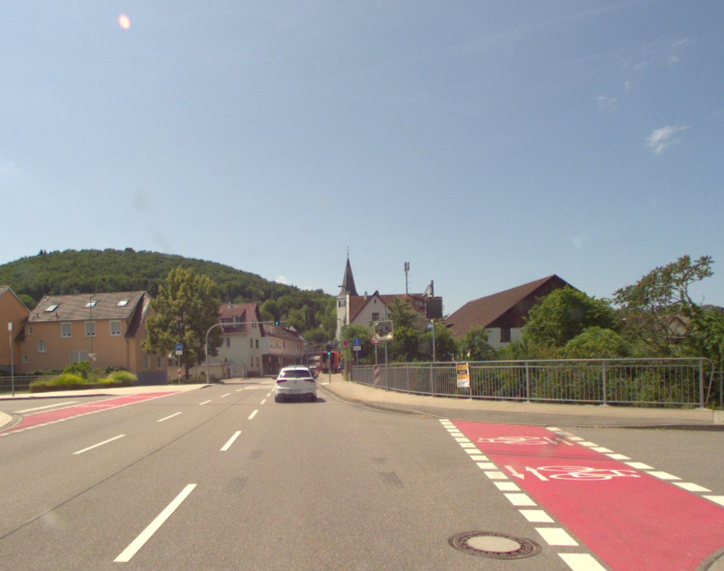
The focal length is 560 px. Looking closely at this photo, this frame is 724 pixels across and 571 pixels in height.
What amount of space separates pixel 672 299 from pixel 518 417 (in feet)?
20.9

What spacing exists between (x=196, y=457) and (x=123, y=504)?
10.5 ft

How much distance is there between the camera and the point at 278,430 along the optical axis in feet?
41.7

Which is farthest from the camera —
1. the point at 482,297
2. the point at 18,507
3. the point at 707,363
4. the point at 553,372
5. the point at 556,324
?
the point at 482,297

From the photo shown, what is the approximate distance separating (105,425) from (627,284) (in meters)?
15.8

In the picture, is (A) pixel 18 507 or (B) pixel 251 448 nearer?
(A) pixel 18 507

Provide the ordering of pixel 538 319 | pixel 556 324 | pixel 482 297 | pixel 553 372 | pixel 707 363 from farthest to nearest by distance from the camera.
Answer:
pixel 482 297, pixel 538 319, pixel 556 324, pixel 553 372, pixel 707 363

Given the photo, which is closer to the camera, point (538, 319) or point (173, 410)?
point (173, 410)

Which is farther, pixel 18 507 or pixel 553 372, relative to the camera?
pixel 553 372

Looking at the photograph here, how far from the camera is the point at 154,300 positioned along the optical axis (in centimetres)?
4981

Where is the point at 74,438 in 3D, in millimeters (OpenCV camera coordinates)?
(-6643, 3432, 11787)

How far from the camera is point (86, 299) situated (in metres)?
56.2

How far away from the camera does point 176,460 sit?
864 cm

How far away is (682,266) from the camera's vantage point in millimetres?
16917

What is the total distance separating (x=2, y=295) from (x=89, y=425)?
46.3 meters

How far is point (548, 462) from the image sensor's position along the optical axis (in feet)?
28.4

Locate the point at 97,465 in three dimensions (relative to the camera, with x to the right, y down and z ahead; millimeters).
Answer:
(-4311, 2847, 8281)

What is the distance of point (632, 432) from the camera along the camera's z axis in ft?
39.3

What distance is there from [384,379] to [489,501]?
22597 millimetres

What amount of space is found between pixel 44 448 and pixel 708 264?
17.9 metres

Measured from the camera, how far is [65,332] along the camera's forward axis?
5265 centimetres

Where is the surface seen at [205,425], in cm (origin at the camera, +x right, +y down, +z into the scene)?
(-422, 365, 1404)

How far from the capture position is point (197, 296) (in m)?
52.0
